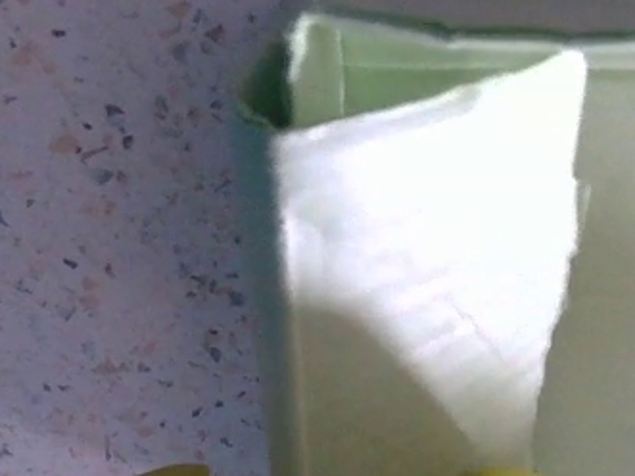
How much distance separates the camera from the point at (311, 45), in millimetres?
Approximately 60 millimeters.
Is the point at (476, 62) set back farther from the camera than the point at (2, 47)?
No.
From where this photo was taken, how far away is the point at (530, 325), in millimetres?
Approximately 84 millimeters.
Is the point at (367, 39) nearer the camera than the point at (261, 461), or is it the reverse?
The point at (367, 39).
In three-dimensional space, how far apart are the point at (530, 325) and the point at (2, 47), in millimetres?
Approximately 78 millimeters.
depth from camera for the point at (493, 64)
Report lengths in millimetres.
Approximately 68 millimeters.
